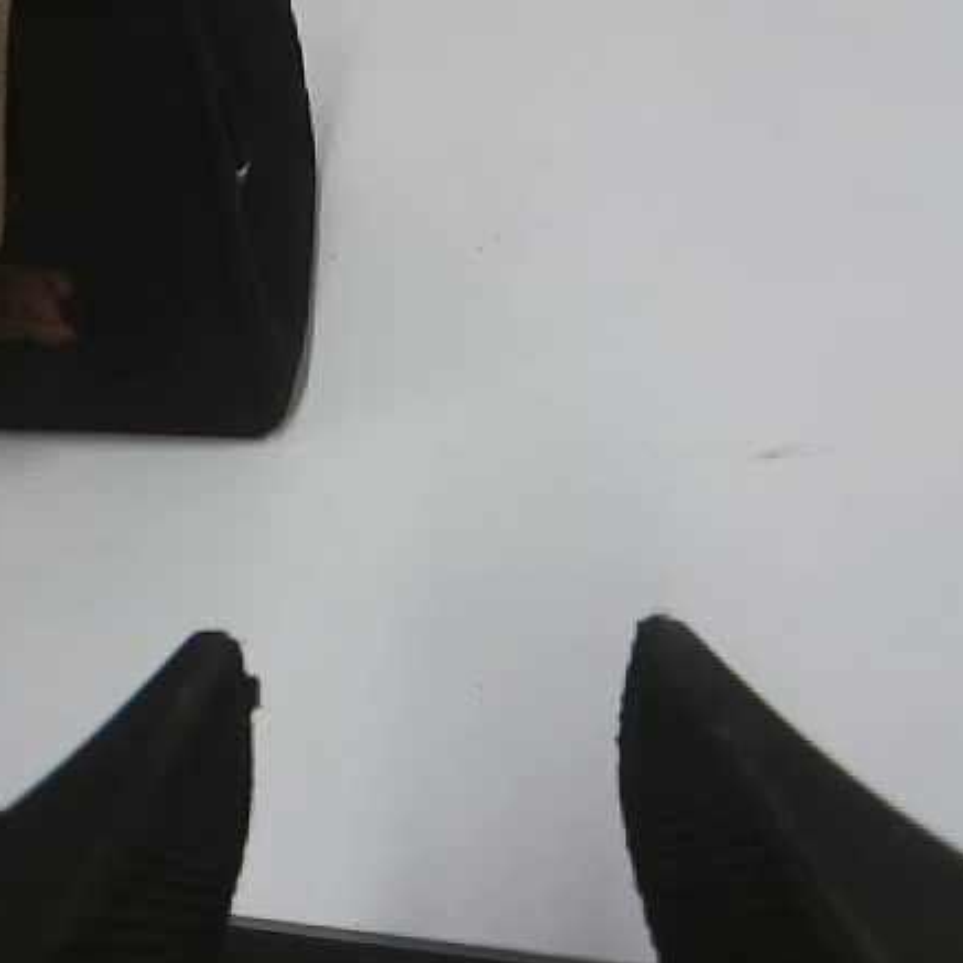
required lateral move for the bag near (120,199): left
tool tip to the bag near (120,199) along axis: 216 mm
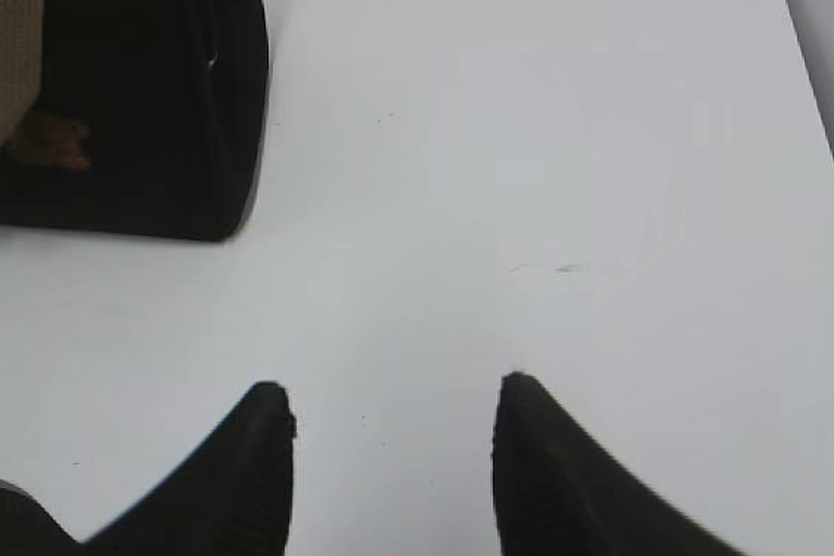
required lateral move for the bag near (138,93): left
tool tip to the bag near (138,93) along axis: 215 mm
